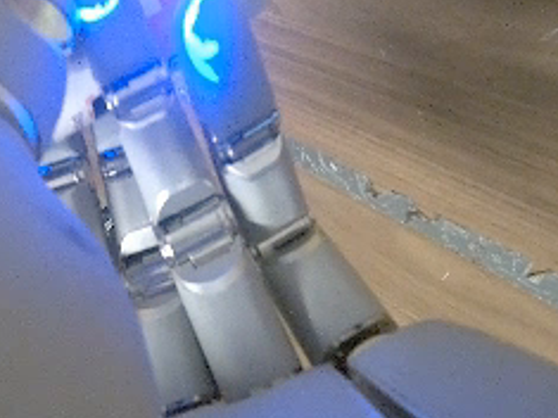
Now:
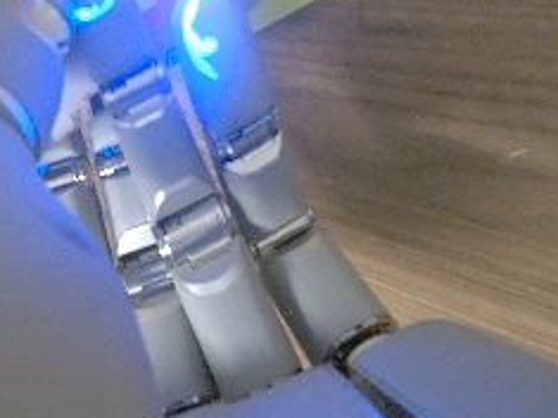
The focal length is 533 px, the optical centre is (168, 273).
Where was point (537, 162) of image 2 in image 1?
out of view
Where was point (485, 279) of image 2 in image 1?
[514, 152]
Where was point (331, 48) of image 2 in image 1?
out of view
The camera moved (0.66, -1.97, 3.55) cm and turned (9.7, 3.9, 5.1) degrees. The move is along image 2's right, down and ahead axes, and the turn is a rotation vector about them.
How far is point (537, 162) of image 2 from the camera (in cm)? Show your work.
Match in image 1: out of view, so can't triangulate
Depth by eye ≈ 14.9 cm
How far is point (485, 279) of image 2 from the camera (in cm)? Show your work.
Match in image 1: (514, 152)
Lens distortion: small, but non-square pixels can throw off triangulation
Depth by eye ≈ 18.4 cm
